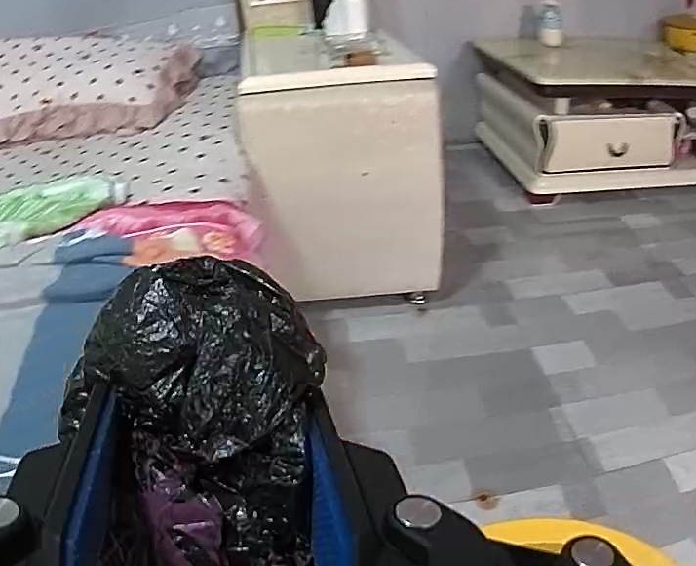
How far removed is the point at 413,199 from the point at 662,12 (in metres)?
2.00

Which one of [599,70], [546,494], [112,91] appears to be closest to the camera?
[546,494]

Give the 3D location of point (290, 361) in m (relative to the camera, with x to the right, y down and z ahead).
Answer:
(-0.009, 0.013, 0.098)

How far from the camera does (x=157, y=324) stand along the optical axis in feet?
0.33

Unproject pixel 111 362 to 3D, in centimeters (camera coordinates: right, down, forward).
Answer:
(-4.0, 1.4, 9.7)

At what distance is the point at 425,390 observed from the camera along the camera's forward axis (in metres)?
1.30

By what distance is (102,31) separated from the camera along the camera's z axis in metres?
1.77

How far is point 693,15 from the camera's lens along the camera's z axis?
7.833 ft

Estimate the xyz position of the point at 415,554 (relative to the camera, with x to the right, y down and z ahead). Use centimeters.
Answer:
(1.0, 3.6, 7.4)

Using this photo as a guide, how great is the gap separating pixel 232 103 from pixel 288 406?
159.3 cm

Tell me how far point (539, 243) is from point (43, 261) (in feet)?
4.83

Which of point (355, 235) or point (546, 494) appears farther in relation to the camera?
point (355, 235)

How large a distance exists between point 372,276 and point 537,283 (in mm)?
497

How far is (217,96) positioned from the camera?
1669 millimetres

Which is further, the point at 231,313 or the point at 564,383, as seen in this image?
the point at 564,383

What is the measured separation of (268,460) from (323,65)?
1.36 meters

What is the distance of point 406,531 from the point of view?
0.247ft

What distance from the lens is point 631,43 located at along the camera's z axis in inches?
91.15

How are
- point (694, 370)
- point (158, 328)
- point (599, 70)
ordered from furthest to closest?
point (599, 70) → point (694, 370) → point (158, 328)

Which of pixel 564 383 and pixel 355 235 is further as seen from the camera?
pixel 355 235

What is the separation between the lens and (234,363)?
0.10 metres

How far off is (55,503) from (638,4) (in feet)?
9.77

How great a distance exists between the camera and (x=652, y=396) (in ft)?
4.05
